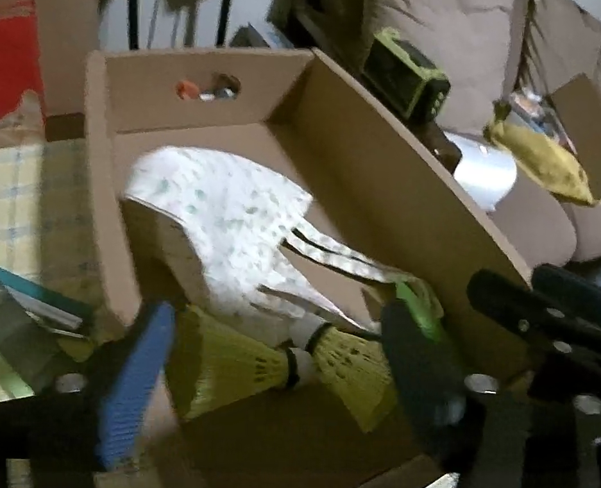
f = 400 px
how far the spot at (2, 342) from point (418, 27)
(Unit: centimeters) Don't use digits. Ninety centimetres
how far past the spot at (2, 342) is the spot at (381, 175), depth-wise
(Unit: centimeters) Don't use digits. Fifteen centimetres
Which is at less depth: point (418, 27) or point (335, 177)? Point (335, 177)
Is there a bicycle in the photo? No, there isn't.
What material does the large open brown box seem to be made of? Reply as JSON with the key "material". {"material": "cardboard"}
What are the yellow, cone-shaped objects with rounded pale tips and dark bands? They are badminton shuttlecocks.
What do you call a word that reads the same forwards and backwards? A palindrome
